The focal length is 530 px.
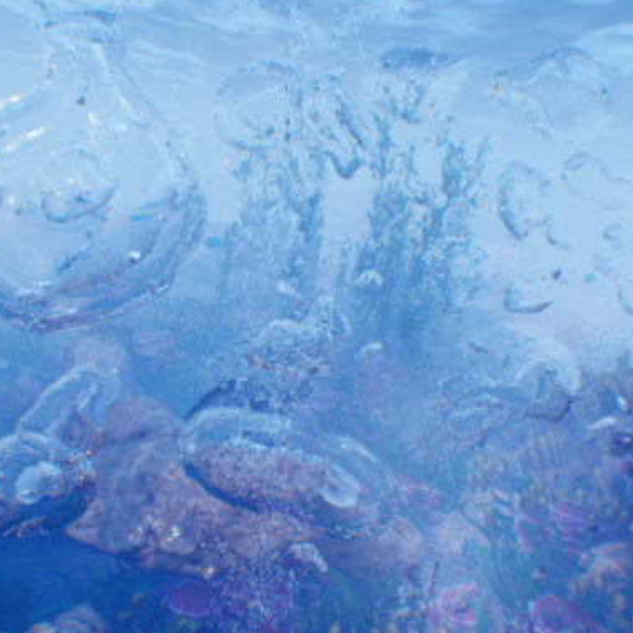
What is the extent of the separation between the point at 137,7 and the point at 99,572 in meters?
23.5

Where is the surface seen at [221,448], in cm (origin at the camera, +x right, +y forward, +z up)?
(-152, 814, -208)

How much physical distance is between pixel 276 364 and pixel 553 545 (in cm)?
887

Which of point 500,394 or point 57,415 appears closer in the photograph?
point 57,415

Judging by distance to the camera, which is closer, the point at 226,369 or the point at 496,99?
the point at 226,369

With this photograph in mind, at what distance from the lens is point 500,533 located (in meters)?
9.64

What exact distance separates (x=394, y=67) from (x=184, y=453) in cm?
2690

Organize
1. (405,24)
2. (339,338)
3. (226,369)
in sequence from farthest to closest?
(405,24), (339,338), (226,369)

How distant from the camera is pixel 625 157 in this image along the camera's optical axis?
55.1 metres

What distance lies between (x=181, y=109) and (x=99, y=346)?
46350mm

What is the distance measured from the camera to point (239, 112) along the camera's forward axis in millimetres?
52449

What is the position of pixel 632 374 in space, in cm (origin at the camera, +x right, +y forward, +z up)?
(611, 1097, -119)

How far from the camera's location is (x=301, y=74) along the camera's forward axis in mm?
33109

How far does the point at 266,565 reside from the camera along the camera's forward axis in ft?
24.2

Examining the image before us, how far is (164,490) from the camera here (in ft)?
24.7

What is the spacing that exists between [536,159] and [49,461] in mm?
66647

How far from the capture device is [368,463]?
41.7 feet

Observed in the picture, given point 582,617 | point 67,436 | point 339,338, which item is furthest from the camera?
point 339,338

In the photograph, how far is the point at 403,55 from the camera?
26.9 m

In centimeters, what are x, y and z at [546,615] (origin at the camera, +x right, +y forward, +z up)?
(264, 629, -349)

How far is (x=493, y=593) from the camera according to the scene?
738 centimetres

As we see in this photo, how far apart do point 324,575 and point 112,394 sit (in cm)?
471

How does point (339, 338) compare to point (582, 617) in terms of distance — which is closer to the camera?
point (582, 617)
